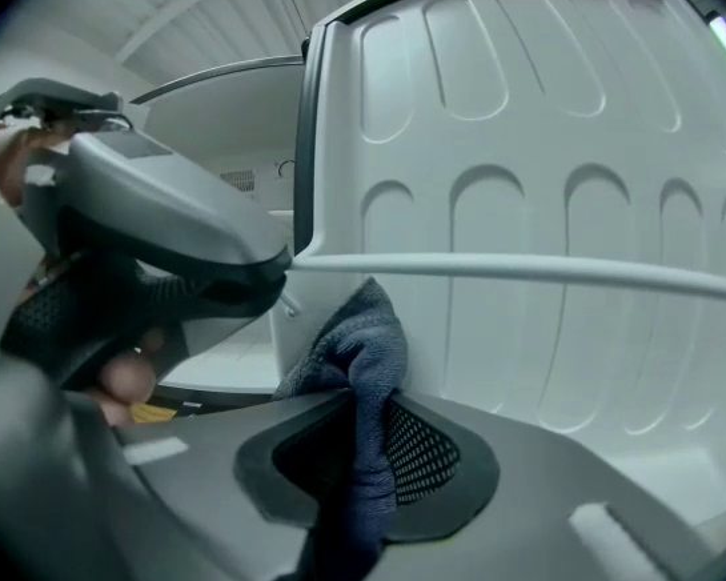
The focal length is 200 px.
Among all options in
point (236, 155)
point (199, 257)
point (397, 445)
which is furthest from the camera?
point (236, 155)

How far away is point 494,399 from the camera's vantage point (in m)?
0.101

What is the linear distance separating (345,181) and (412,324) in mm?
108

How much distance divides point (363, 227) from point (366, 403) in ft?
0.358

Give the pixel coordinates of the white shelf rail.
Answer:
(544,269)

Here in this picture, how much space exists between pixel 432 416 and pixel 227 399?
0.259 m

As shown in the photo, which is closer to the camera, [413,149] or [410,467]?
[410,467]

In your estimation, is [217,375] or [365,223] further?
[217,375]

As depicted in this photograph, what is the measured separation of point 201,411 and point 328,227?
0.295m

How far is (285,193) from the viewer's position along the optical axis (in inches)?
14.93

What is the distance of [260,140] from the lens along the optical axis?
326 millimetres

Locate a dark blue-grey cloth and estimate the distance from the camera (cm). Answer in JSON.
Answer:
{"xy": [366, 347], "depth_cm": 9.8}

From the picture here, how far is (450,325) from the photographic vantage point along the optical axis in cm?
11.2

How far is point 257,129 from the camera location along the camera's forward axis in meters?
0.292

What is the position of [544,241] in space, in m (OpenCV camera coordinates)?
(0.091, -0.025, 0.078)

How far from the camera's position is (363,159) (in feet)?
0.418

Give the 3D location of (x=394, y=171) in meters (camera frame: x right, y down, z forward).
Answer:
(0.020, -0.077, 0.117)

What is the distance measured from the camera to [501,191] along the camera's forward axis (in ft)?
0.282

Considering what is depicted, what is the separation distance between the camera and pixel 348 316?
11.0 cm
